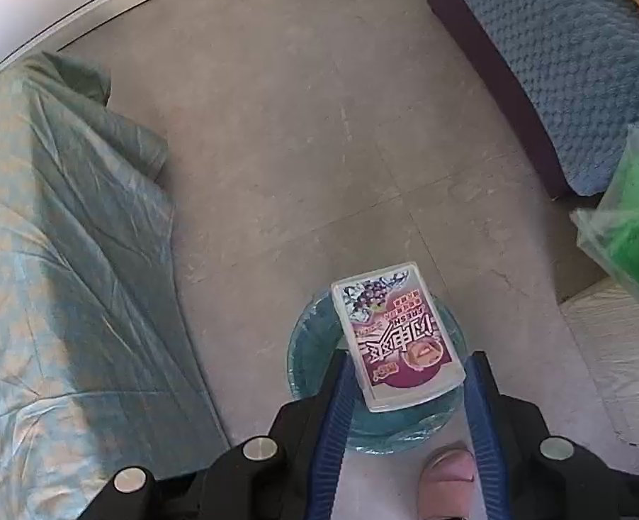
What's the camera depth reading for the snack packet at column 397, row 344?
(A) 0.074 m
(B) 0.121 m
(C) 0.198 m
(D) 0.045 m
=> B
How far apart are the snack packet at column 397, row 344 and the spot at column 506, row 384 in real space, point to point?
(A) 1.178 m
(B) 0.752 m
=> B
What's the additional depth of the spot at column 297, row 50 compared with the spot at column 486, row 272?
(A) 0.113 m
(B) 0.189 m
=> B
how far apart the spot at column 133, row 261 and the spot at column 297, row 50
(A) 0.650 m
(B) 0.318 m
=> A
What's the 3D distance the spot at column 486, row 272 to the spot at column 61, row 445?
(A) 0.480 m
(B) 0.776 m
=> B
